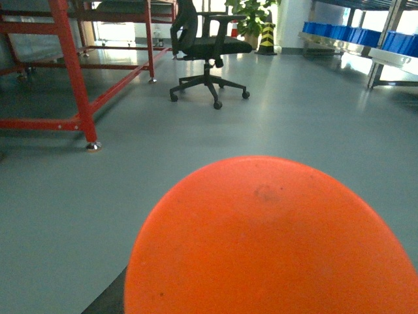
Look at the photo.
Q: Please verify whether the lens is less than 20 centimetres from the orange dome near (272,242). Return a boolean.
A: True
Q: Who's closer to the camera, pixel (90,115) or pixel (182,241)?
A: Pixel (182,241).
Q: What distance separates pixel (179,209) from the camera, in cm?
A: 8.6 centimetres.
Q: Between pixel (164,294) and pixel (87,111), what's closest to the camera?
A: Pixel (164,294).
